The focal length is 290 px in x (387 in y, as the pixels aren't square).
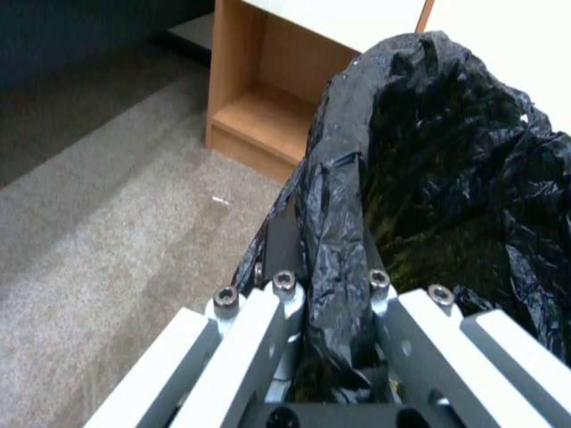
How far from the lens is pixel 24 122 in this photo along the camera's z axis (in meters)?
0.624

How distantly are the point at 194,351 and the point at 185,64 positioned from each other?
108.2 cm

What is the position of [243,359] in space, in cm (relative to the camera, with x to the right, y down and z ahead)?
(-1.0, 2.7, 7.0)

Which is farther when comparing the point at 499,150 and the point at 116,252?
the point at 116,252

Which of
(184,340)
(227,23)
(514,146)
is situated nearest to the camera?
(184,340)

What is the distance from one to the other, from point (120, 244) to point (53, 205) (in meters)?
0.139

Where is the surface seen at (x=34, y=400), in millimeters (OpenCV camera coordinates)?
(-294, 166, 337)

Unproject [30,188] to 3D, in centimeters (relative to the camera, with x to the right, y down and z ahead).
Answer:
(-46.5, -3.3, 52.2)

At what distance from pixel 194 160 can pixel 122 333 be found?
362 mm

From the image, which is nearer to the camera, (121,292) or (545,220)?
(545,220)

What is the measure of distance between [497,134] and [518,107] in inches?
0.62

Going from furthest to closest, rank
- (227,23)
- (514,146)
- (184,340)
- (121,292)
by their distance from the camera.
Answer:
(227,23) → (121,292) → (514,146) → (184,340)

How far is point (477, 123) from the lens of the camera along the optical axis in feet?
0.609

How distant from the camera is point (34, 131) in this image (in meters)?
0.616

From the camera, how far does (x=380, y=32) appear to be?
51.8 centimetres

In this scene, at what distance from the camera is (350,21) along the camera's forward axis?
52.4cm

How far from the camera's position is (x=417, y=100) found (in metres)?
0.167

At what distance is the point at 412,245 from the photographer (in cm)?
22.1

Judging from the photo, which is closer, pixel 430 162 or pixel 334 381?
pixel 334 381

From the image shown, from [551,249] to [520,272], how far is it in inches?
0.81

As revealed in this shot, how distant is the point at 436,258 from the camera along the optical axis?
22.1 cm

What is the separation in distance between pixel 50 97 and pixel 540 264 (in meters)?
0.936

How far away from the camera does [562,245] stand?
185 mm
